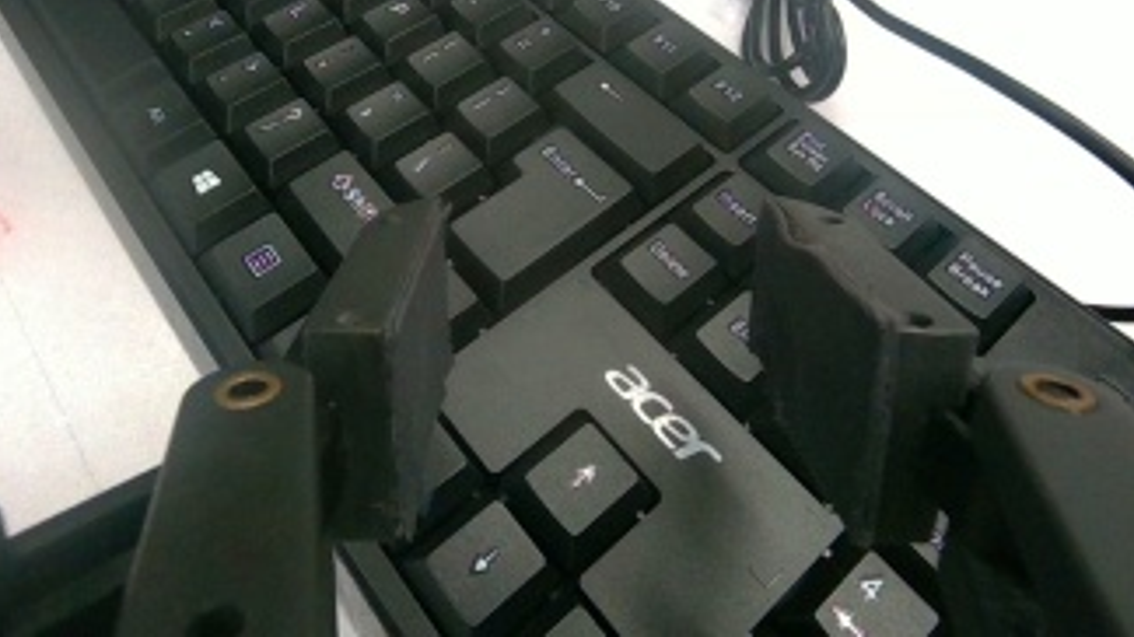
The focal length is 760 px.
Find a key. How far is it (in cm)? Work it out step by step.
Location: (568, 201)
Edge pixels: (475, 285), (599, 161)
Span in the image = √((599 - 475)² + (285 - 161)²) = 175 px
True span ≈ 3.6 cm
Depth = focal length × true span / span in the image = 760 × 3.6 / 175 = 15.6 cm
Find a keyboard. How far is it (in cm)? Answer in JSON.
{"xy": [330, 43], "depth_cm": 17.5}
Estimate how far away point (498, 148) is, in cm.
15.7
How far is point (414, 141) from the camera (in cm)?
15.9
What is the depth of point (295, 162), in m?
0.155
